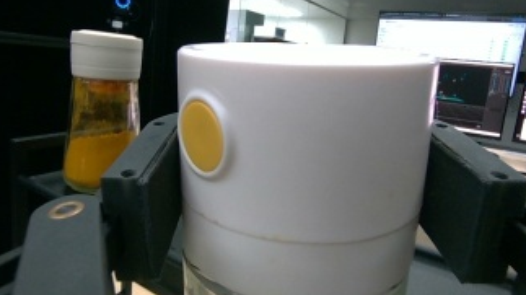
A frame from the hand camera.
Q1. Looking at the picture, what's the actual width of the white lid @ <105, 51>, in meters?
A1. The white lid @ <105, 51>: about 0.032 meters.

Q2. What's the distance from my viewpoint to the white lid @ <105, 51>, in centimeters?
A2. 24.7 centimeters, roughly.

